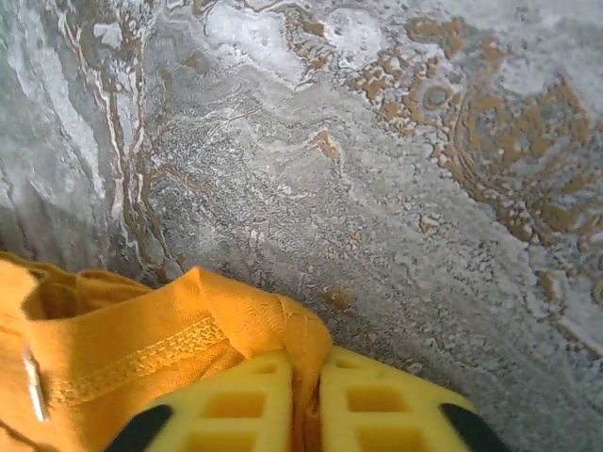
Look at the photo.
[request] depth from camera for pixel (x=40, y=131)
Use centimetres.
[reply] 15.0 centimetres
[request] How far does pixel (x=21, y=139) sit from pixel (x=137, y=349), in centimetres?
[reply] 11.9 centimetres
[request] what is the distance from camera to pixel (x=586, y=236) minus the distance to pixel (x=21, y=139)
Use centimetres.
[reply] -8.7 centimetres
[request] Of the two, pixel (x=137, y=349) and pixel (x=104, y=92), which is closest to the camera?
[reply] Pixel (x=137, y=349)
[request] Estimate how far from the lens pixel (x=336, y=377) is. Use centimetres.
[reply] 7.4 centimetres
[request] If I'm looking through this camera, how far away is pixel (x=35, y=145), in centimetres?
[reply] 15.2 centimetres
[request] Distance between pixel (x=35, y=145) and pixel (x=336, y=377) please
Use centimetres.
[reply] 15.6 centimetres
